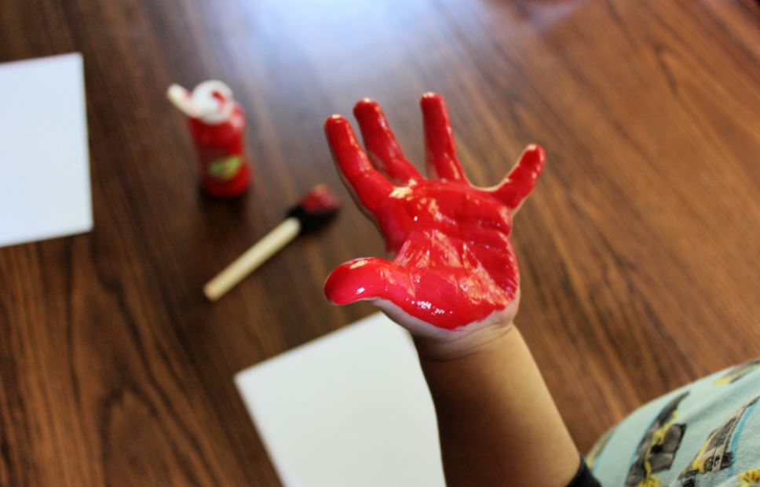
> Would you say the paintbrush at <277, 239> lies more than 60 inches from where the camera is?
nope
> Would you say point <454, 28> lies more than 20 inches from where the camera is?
yep
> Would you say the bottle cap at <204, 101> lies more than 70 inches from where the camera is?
nope
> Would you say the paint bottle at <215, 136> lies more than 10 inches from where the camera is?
yep
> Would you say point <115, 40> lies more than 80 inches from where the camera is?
nope
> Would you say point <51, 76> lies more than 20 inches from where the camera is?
yep
